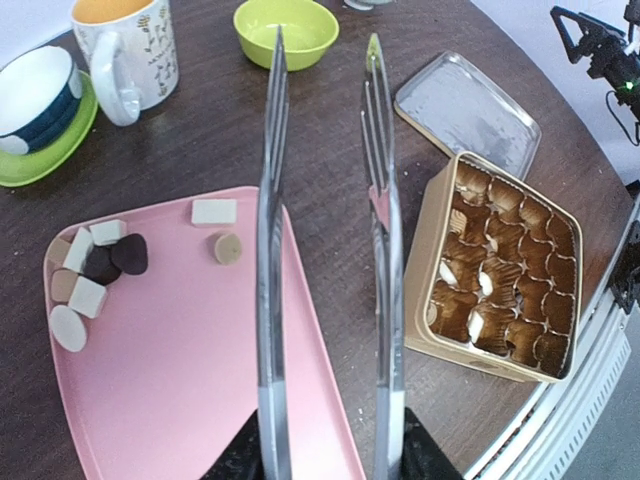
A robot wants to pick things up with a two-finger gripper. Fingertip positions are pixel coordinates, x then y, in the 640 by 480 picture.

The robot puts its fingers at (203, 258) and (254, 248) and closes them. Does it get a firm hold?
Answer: Yes

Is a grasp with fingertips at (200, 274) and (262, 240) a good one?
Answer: Yes

